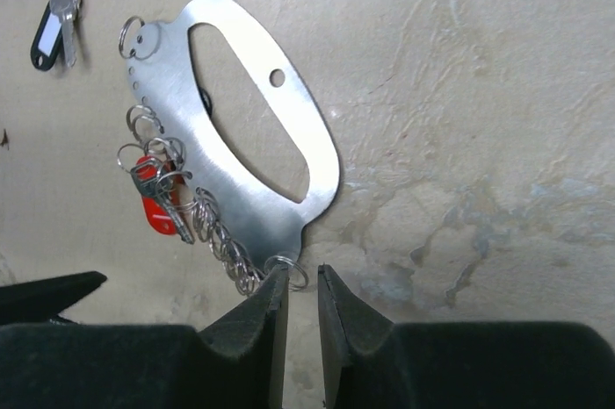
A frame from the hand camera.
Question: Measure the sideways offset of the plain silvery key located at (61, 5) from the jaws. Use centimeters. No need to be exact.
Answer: left 15 cm

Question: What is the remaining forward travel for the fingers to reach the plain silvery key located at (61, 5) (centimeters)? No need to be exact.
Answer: 16 cm

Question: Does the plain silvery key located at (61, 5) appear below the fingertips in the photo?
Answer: no

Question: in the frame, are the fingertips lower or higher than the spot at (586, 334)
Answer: higher

